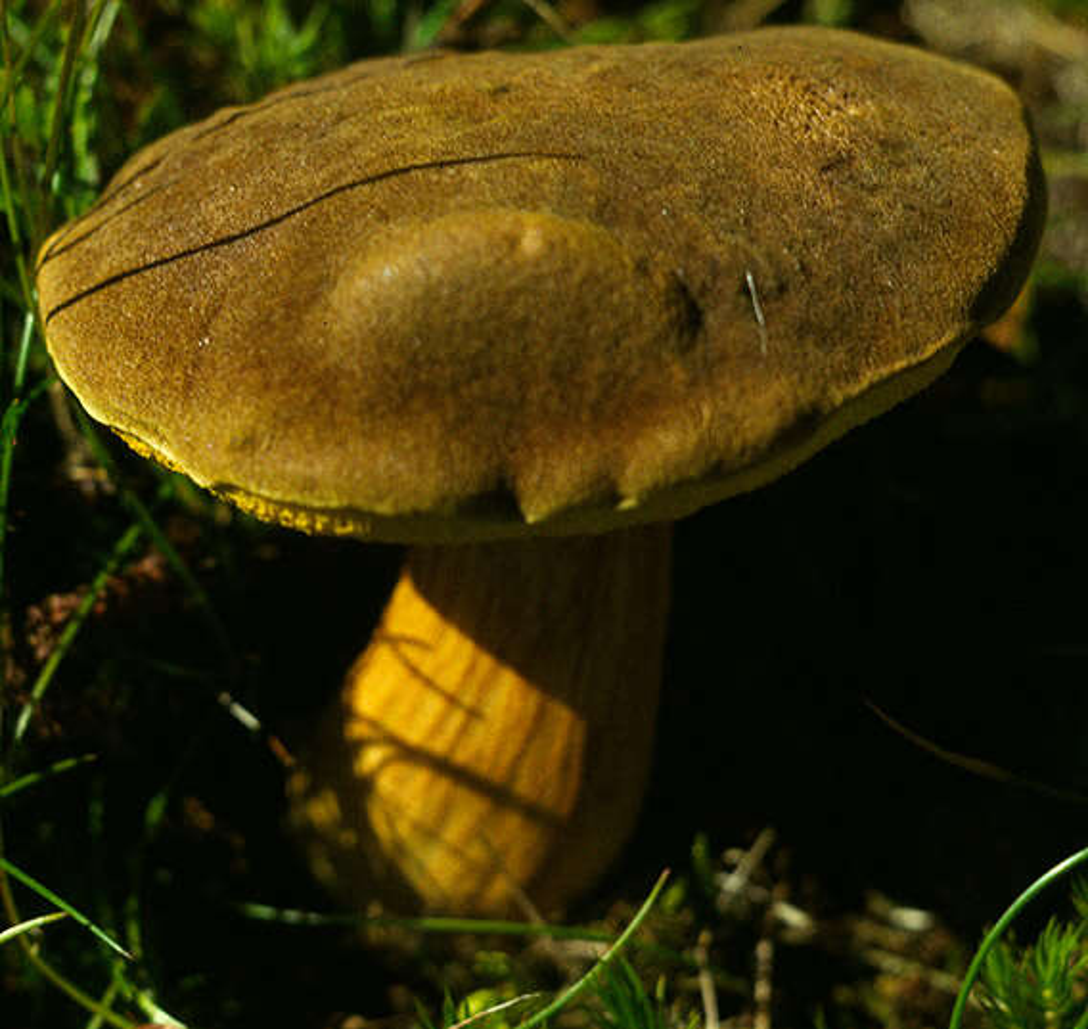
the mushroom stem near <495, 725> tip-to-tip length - 4.6 cm
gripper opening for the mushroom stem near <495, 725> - 3.1 cm
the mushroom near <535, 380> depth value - 12.2 cm
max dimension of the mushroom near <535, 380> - 7.4 cm
